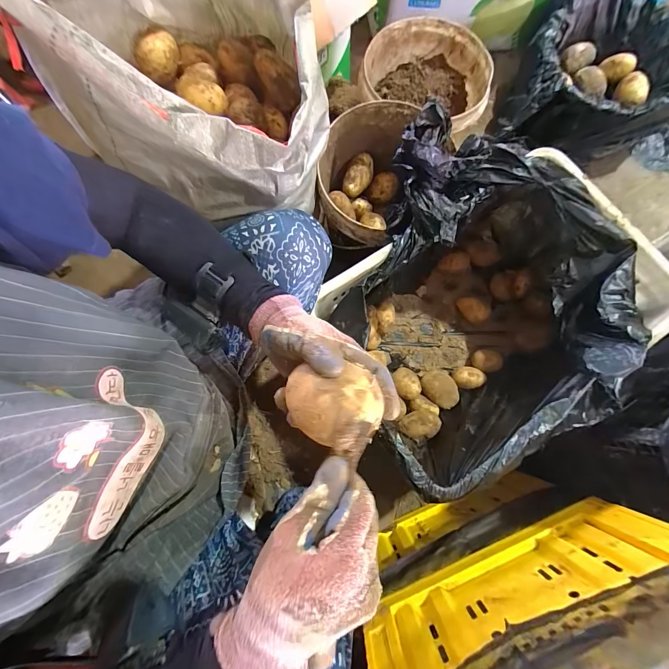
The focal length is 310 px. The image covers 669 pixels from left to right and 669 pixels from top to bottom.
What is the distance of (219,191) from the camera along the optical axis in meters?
0.412

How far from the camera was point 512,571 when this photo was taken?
1.353 ft

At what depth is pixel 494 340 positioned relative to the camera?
73.1 centimetres

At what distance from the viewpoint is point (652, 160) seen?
0.856 m

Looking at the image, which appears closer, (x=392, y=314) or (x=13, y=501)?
(x=13, y=501)

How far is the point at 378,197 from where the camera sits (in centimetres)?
67.6

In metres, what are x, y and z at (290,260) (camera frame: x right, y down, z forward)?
(-0.051, -0.084, 0.352)

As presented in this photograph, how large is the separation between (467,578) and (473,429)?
214 mm

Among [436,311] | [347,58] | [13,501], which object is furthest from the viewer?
[347,58]

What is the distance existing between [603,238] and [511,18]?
748 mm

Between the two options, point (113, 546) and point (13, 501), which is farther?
point (113, 546)

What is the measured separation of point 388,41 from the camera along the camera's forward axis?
0.649 meters

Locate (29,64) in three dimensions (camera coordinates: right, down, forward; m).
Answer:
(-0.305, -0.269, 0.307)

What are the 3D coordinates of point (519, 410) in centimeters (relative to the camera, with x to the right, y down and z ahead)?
(31.6, 13.0, 52.6)

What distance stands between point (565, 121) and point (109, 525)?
1.149m

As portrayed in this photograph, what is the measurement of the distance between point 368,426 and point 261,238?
0.801 feet

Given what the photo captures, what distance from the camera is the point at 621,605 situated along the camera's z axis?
304 millimetres

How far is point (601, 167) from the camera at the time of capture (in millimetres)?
828

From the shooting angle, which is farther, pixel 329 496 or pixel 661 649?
pixel 661 649

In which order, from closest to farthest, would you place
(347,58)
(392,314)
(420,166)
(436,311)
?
(420,166), (392,314), (436,311), (347,58)

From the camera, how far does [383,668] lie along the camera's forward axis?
1.142ft

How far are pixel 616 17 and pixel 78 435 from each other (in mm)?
1410

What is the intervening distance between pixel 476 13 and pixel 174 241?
1033 millimetres
